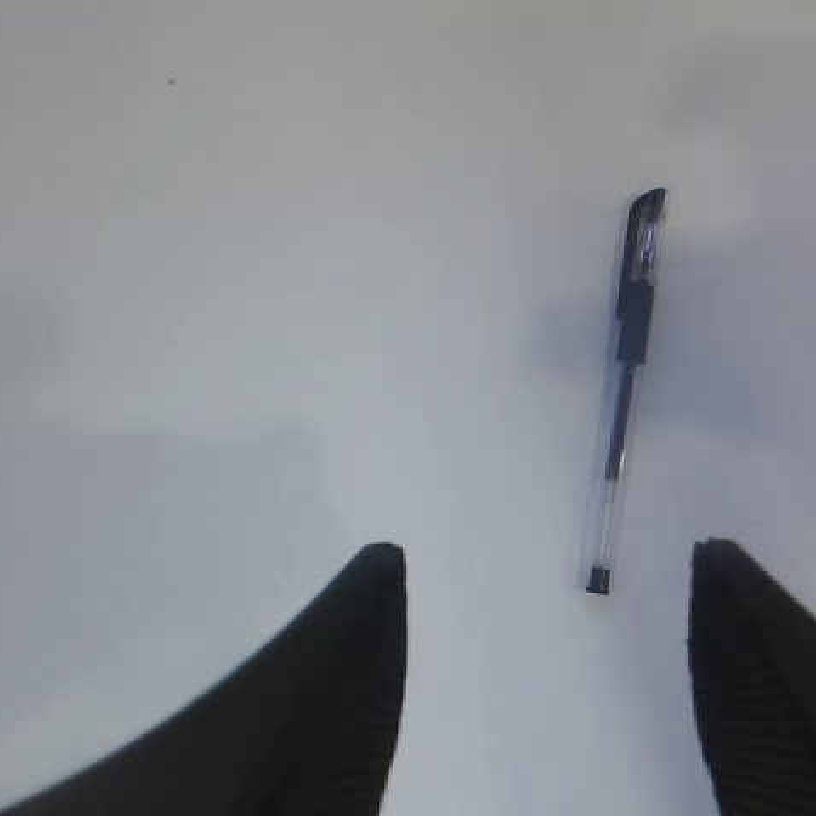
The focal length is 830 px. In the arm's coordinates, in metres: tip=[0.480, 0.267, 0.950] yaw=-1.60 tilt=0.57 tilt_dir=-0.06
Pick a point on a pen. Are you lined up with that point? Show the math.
Pen: at (636, 293)
Spot straight below the gripper: (531, 571)
Error right in the image ≈ 0.038 m
Error up in the image ≈ 0.101 m
Image right, in the arm's axes = (cos(yaw), sin(yaw)) = (cos(-1.60), sin(-1.60)) = (-0.029, -1.000)
Image up, in the arm's axes = (-sin(yaw), cos(yaw)) = (1.000, -0.029)
Move = error right * image right + error up * image up = 0.038 * (-0.029, -1.000) + 0.101 * (1.000, -0.029) = (0.100, -0.041) m
New position = tip + move = (0.480, 0.267) + (0.100, -0.041) = (0.580, 0.226) m
Length of the move = sqrt(0.100^2 + (-0.041)^2) = 0.108 m
Lined up (within 0.02 m)? 0.108 >= 0.02, so no
